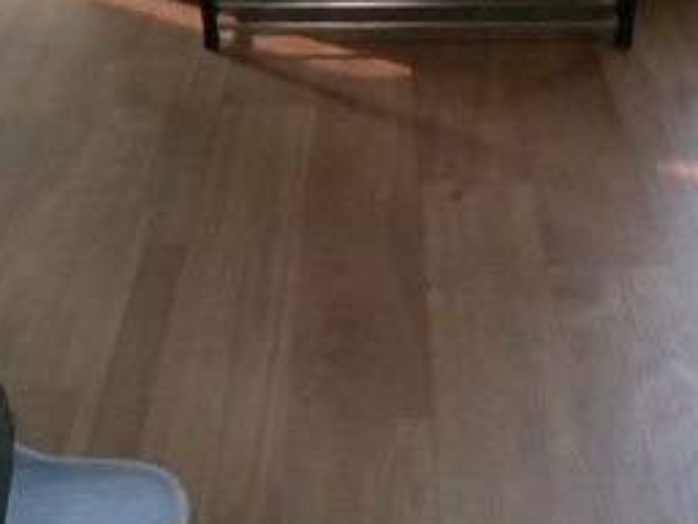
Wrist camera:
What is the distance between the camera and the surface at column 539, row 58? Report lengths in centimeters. ~123 cm.
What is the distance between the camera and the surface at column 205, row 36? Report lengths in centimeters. ~127 cm.
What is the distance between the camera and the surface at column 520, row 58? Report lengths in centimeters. ~123 cm.
